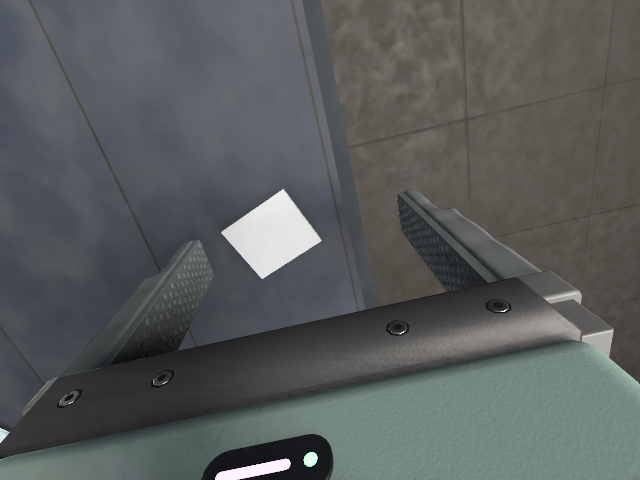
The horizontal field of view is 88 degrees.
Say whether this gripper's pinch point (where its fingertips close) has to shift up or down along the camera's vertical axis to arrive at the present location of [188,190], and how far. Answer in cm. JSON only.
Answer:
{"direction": "up", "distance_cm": 2.7}

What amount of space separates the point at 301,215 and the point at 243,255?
1.79 inches

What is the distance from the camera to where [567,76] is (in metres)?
0.926

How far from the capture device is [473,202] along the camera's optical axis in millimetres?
1061

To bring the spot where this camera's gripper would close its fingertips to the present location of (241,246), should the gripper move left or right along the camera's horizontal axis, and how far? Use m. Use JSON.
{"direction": "left", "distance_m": 0.039}

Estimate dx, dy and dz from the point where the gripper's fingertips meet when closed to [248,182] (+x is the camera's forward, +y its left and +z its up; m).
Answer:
(0.009, 0.032, 0.032)

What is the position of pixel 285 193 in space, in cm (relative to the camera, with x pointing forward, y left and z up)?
(19.5, 2.0, 2.7)

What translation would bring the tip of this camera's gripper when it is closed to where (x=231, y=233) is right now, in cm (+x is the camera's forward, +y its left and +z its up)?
(1.7, 4.5, 0.2)

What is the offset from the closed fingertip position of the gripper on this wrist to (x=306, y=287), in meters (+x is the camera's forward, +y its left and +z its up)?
(0.039, -0.001, -0.035)

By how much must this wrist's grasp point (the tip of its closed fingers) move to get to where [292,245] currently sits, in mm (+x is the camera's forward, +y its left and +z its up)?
(23, 7, -6)

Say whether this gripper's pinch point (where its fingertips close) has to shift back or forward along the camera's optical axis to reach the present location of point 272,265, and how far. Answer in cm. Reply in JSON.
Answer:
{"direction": "forward", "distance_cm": 2.8}

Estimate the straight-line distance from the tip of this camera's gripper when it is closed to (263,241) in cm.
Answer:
3.3

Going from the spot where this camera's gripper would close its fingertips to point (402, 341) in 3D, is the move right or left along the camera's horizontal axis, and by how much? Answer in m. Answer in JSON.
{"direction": "right", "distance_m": 0.026}

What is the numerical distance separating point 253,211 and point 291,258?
39 mm

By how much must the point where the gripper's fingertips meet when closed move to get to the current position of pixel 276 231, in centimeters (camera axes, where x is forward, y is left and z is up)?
(1.9, 1.7, 0.3)

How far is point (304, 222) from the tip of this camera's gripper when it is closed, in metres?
0.019

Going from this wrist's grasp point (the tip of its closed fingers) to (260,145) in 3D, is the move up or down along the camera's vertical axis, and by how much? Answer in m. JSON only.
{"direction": "up", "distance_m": 0.051}

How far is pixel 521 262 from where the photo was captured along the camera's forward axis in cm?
9.6

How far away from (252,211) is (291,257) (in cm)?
3.9

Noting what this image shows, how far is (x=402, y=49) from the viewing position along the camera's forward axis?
878 millimetres
